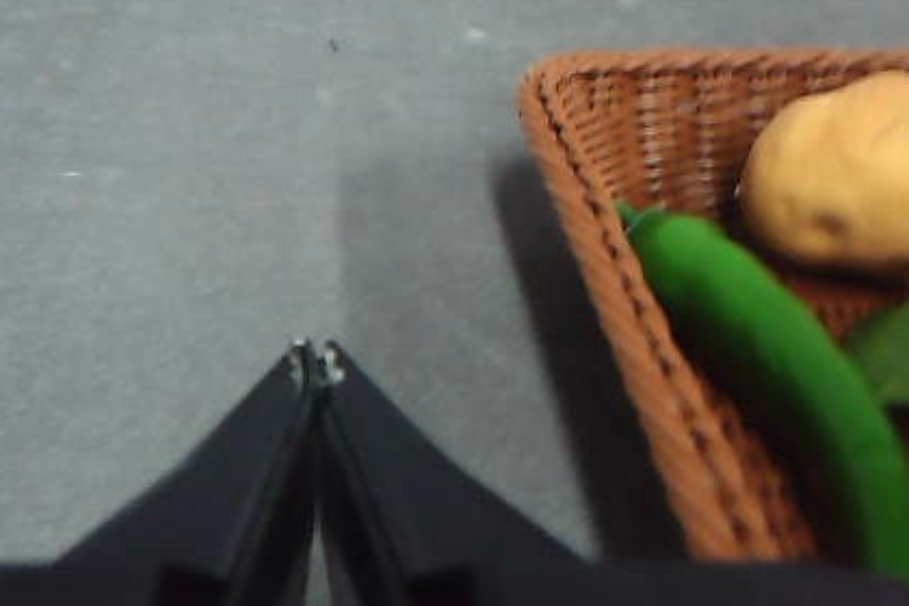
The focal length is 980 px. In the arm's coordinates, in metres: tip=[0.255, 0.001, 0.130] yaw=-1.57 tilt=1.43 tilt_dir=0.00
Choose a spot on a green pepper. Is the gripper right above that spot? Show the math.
Green pepper: pixel (784, 381)
Spot straight below the gripper: below the image
Offset right in the image ≈ 0.121 m
Offset up in the image ≈ 0.094 m
Image right, in the arm's axes = (cos(yaw), sin(yaw)) = (cos(-1.57), sin(-1.57)) = (0.001, -1.000)
Image up, in the arm's axes = (-sin(yaw), cos(yaw)) = (1.000, 0.001)
Move = offset right × image right + offset up × image up = 0.121 × (0.001, -1.000) + 0.094 × (1.000, 0.001) = (0.094, -0.121) m
New position = tip + move = (0.255, 0.001) + (0.094, -0.121) = (0.349, -0.120) m
Length of the move = √(0.094² + (-0.121)²) = 0.153 m
Lined up (within 0.02 m)? 0.153 ≥ 0.02, so no
